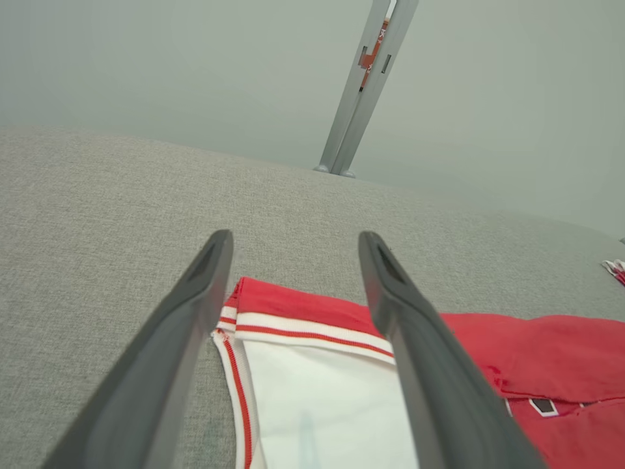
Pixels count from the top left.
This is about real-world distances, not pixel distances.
How far does the point at (79, 31) sit from the point at (192, 103)? No need to be exact. Say it as you would aloud.
Answer: twenty-three centimetres
How far is the point at (556, 322) from where the picture was taken? No need to be exact. Say it as you would aloud.
Answer: twenty-eight centimetres
what depth is the point at (247, 273) at
No need to be exact. Say it as you would aloud.
Answer: twenty-five centimetres
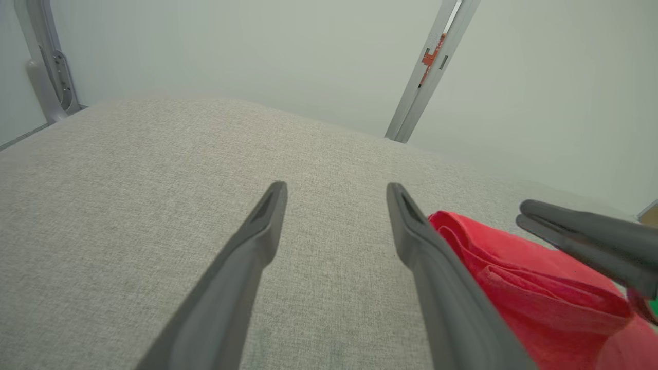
How far does the point at (569, 248) sit from the point at (323, 48)? No need to be exact. Say it as you would aloud.
Answer: sixty-four centimetres
How far is the point at (233, 15) from where the picture was taken? No need to be exact. Say it as you would aloud.
Answer: sixty centimetres
what depth is the point at (468, 116) at
No need to be exact. Say it as you would aloud.
Answer: seventy-one centimetres
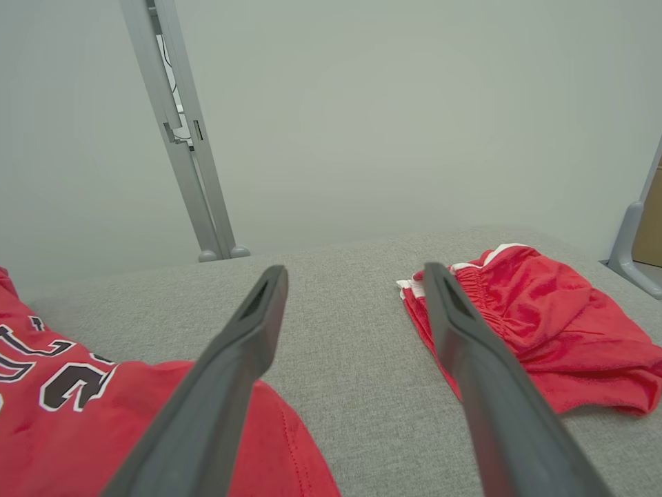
How far does the point at (305, 373) sit from the point at (201, 108)? No need to be exact. Say it as you would aloud.
Answer: fifty-three centimetres
How far is the point at (105, 268) from where the picture was taken? No need to be exact. Say it as you would aloud.
Answer: seventy-four centimetres
what depth is the point at (201, 108) at
No need to be exact. Say it as you would aloud.
Answer: sixty-one centimetres
